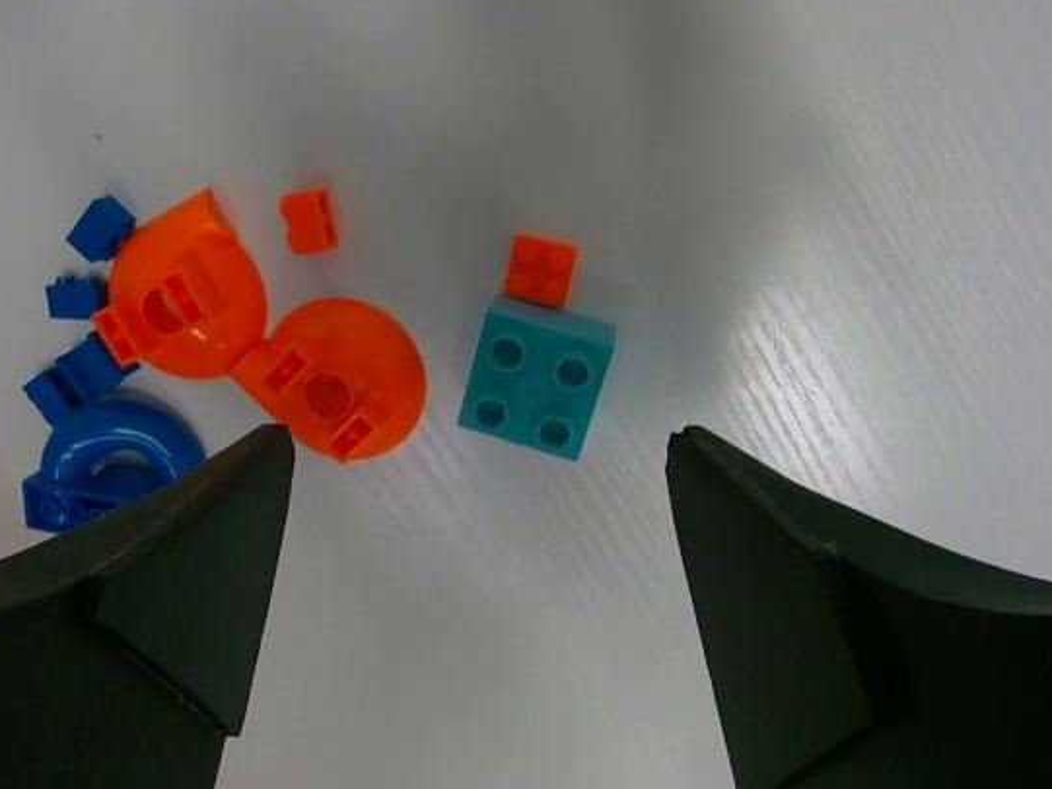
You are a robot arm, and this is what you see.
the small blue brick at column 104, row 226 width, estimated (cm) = 1.3
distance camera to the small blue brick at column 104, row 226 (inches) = 8.2
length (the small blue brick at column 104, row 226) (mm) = 18
